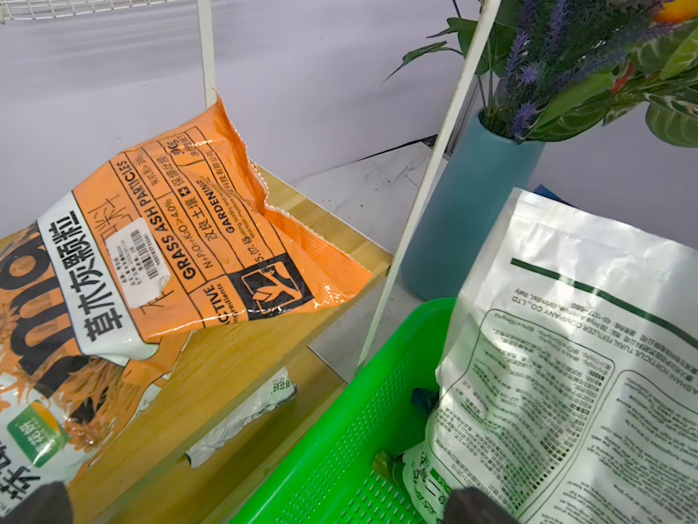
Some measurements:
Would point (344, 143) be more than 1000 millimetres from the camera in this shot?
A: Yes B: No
B
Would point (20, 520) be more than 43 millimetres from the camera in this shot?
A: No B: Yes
B
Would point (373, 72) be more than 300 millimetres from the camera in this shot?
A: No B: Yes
B
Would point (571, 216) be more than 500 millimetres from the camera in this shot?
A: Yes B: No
B
